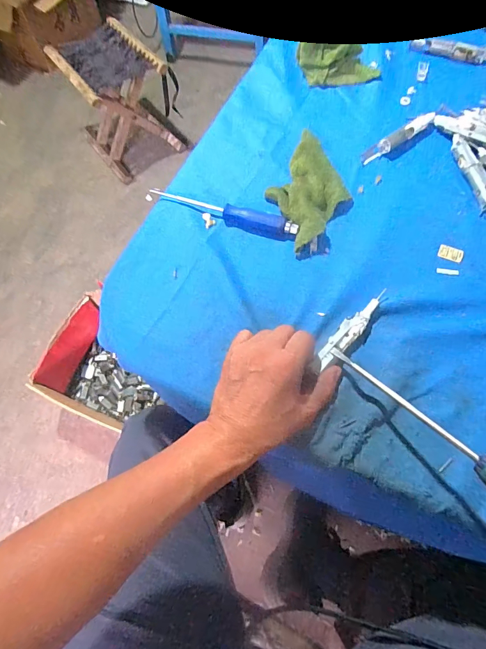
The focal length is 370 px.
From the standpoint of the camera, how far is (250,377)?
1.069ft

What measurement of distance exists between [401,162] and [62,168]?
1249 mm

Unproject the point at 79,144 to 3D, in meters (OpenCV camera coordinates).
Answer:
(-0.615, -0.675, 1.409)

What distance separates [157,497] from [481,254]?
41.7 cm

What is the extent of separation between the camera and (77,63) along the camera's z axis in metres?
1.13

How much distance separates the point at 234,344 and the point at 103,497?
6.56 inches

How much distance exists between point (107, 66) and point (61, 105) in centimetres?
51.8

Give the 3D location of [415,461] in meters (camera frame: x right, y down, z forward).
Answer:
(0.154, 0.123, 0.334)

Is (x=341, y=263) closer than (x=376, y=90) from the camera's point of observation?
Yes

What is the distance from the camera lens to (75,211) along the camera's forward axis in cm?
127.0

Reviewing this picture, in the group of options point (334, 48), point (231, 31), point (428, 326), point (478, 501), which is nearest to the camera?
point (478, 501)

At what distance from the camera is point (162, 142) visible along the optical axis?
1407mm

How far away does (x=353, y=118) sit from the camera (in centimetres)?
52.6

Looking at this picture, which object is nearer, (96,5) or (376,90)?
(376,90)

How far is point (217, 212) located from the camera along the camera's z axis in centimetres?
45.7

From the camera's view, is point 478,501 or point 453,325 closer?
point 478,501

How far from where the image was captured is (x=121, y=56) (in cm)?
114.5

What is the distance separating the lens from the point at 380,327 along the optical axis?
385 millimetres

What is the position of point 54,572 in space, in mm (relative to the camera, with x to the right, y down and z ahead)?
(-123, 162, 244)

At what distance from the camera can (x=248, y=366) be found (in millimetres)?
328

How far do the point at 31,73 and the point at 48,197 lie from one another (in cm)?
72.1

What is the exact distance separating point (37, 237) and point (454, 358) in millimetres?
1266

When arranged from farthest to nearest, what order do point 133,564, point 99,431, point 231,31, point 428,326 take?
point 231,31
point 99,431
point 428,326
point 133,564
